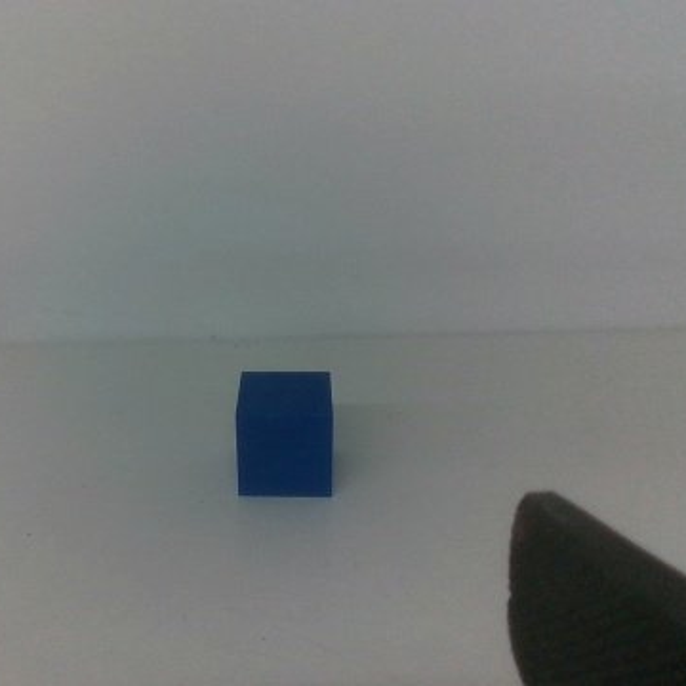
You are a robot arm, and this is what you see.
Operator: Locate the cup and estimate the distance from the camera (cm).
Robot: I don't see the cup anywhere in the frame.
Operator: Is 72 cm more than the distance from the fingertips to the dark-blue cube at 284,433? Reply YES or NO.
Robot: YES
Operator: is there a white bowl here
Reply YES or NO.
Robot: NO
